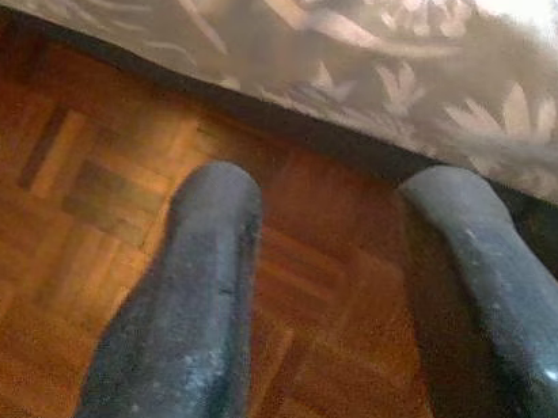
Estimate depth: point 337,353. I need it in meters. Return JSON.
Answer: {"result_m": 0.712}
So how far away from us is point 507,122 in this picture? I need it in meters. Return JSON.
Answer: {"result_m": 0.307}
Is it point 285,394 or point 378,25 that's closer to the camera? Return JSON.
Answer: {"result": "point 378,25"}
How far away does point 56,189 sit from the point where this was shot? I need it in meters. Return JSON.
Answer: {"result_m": 0.774}
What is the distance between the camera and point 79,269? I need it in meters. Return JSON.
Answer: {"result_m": 0.764}
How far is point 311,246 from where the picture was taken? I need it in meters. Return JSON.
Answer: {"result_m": 0.715}
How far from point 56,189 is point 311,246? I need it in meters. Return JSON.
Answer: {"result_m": 0.367}
